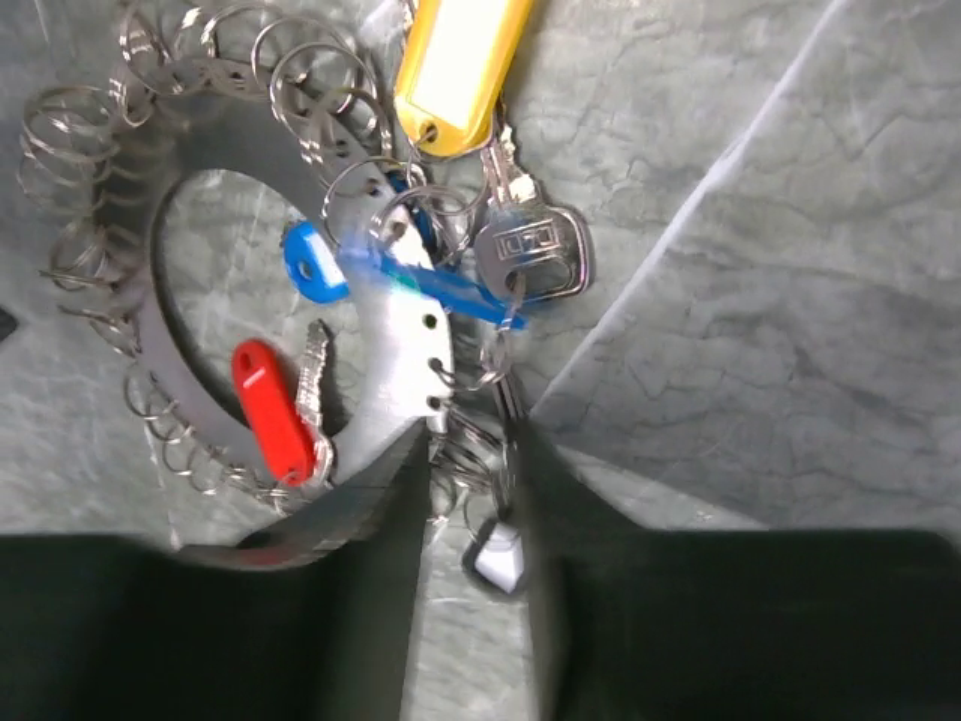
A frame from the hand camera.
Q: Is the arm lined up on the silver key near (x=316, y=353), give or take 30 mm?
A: no
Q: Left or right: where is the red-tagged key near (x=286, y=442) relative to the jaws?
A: I'd say left.
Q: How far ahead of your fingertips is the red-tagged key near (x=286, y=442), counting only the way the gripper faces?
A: About 1.6 cm along the axis.
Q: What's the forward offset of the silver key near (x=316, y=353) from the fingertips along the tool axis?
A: 3.3 cm from the fingertips.
